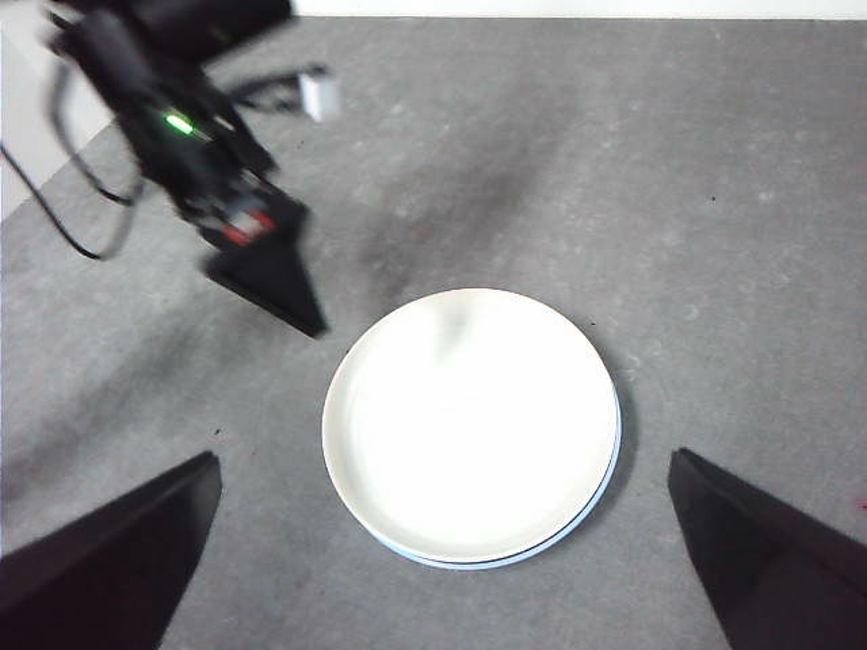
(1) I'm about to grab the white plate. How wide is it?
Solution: Approximately 208mm
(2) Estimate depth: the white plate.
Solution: Approximately 444mm
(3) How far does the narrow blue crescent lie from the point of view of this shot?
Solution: Approximately 387mm
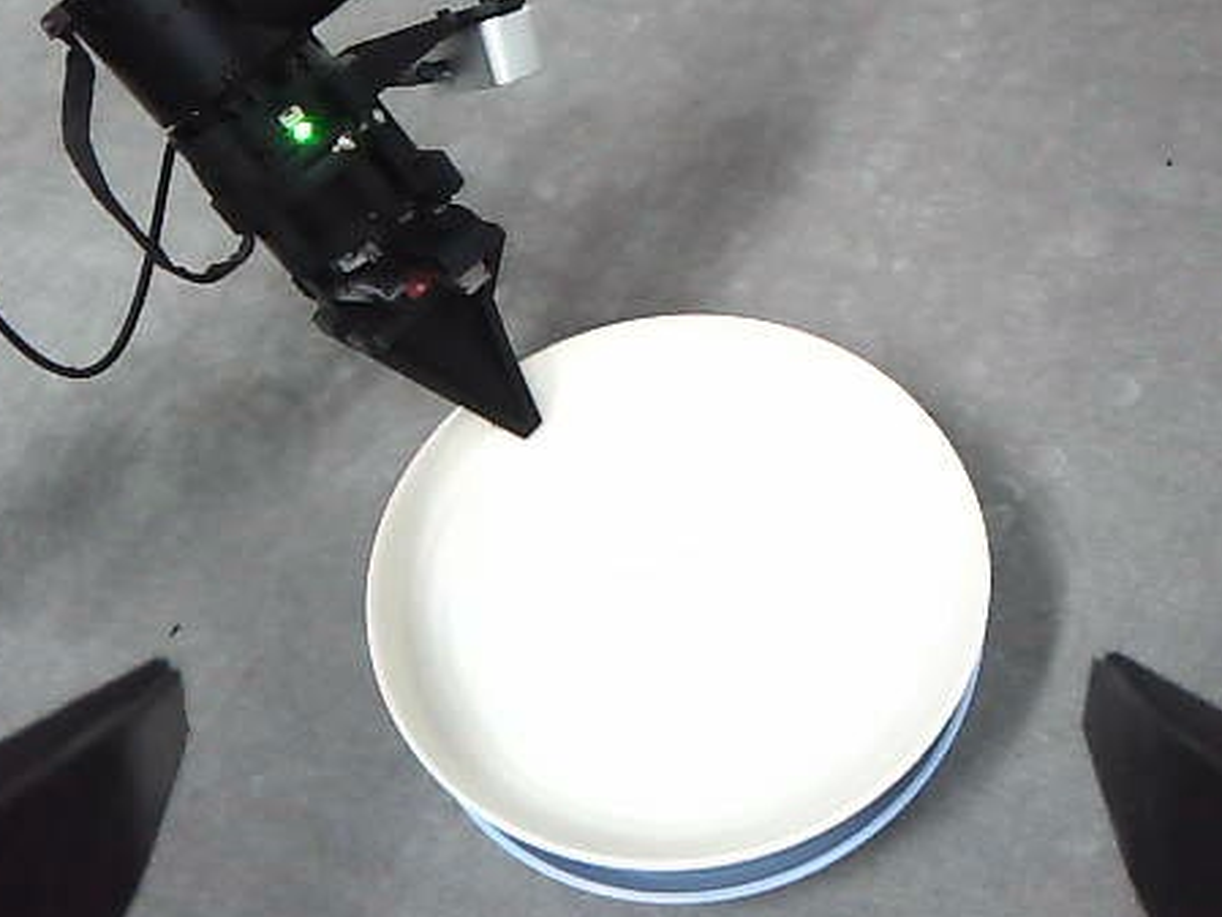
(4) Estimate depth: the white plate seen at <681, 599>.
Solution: Approximately 428mm
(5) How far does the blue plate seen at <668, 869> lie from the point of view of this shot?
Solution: Approximately 359mm
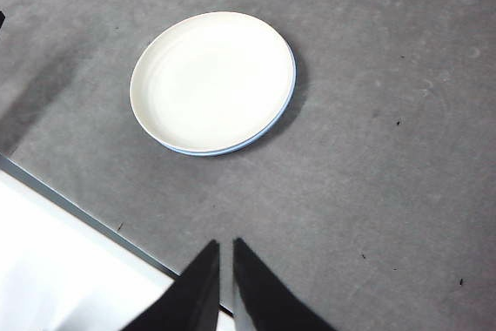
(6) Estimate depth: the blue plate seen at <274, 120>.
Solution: Approximately 431mm
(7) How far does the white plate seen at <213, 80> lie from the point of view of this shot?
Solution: Approximately 497mm
